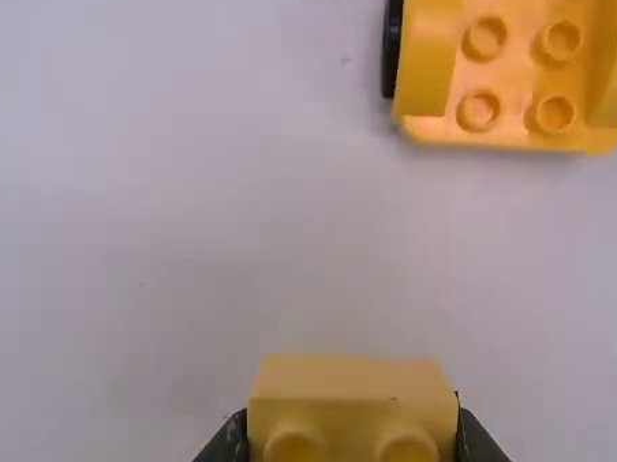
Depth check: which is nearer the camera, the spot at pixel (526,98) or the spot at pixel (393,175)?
spot at pixel (526,98)
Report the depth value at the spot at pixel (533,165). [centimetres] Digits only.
14.0
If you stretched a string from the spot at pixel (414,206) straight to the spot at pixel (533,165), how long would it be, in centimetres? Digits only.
3.4
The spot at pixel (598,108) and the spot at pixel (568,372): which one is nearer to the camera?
spot at pixel (598,108)
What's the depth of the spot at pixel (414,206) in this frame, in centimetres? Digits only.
14.4
